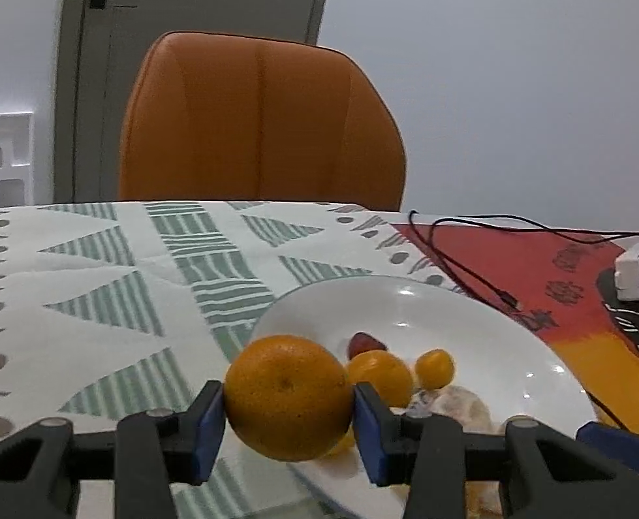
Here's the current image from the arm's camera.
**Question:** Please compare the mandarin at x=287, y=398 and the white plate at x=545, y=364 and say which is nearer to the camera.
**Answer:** The mandarin, by the look of it.

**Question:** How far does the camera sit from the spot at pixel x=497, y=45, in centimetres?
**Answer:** Somewhere near 95.5 cm.

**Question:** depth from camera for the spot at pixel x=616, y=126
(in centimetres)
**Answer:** 73.0 cm from the camera.

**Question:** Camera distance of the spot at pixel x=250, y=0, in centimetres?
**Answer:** The spot at pixel x=250, y=0 sits about 147.5 cm away.

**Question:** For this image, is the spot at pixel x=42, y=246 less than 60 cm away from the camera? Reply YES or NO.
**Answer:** YES.

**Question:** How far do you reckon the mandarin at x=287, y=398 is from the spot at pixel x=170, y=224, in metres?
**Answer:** That's roughly 0.319 m.

